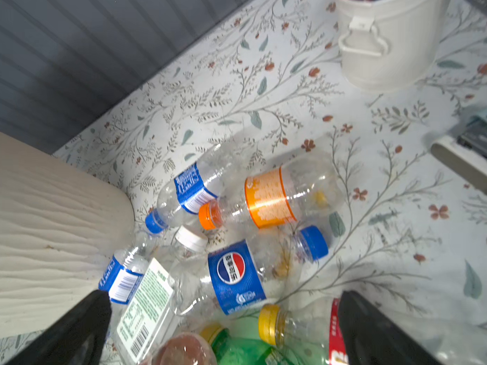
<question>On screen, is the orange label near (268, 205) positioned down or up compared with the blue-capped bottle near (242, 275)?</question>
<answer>up</answer>
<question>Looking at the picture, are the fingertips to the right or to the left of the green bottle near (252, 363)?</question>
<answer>left</answer>
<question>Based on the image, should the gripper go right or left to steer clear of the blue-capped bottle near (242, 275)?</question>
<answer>left</answer>
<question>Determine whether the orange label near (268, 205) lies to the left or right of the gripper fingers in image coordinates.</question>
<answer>right</answer>
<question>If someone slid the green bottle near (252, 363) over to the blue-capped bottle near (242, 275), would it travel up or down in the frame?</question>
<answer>up</answer>
